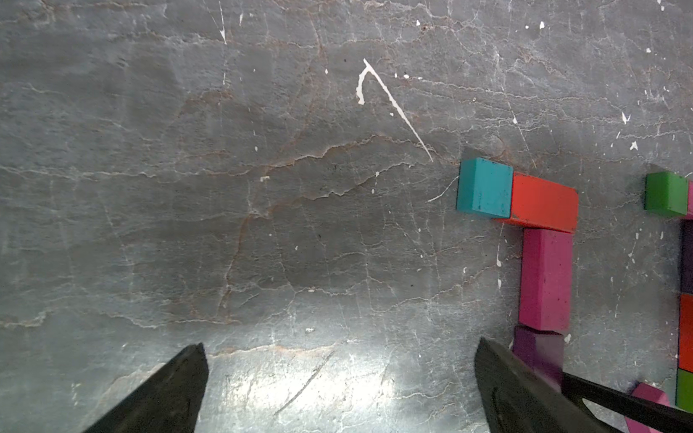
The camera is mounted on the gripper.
Does the camera see the spot at pixel (303, 104) at a greater distance than the spot at pixel (471, 178)? Answer yes or no.

No.

Please tell me whether the spot at pixel (174, 407) or the spot at pixel (658, 281) is farther from the camera.

spot at pixel (658, 281)

Let me know whether the spot at pixel (129, 50) is farther from the camera than 20 centimeters. Answer yes or no.

No.

